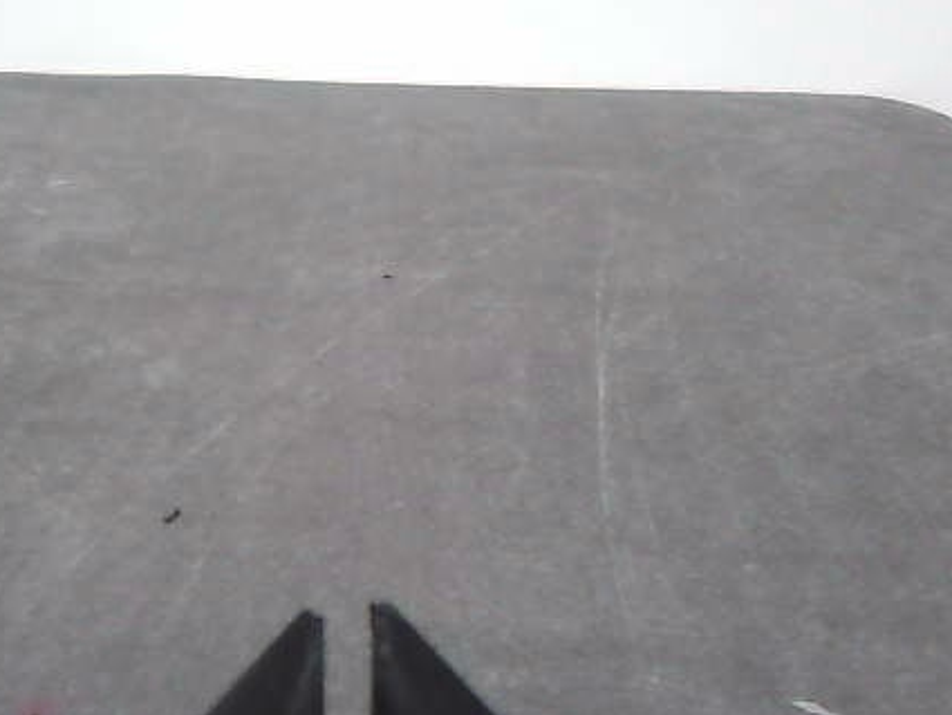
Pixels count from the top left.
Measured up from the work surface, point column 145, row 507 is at 0.0 cm.
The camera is 20.5 cm above the work surface.
